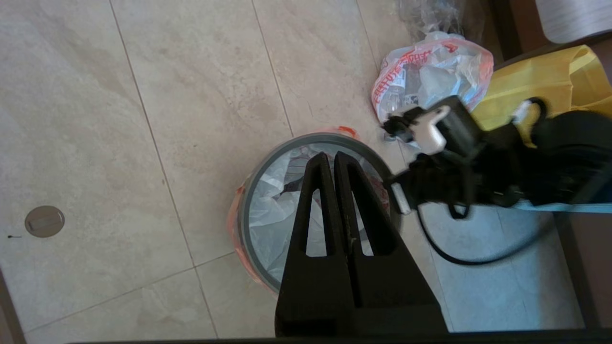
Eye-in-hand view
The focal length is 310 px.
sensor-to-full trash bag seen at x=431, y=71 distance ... 73.0 cm.
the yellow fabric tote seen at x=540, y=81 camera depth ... 66.3 cm.
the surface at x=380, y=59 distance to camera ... 87.5 cm.
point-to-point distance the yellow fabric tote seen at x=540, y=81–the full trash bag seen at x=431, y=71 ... 22.6 cm.
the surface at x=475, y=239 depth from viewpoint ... 96.7 cm.
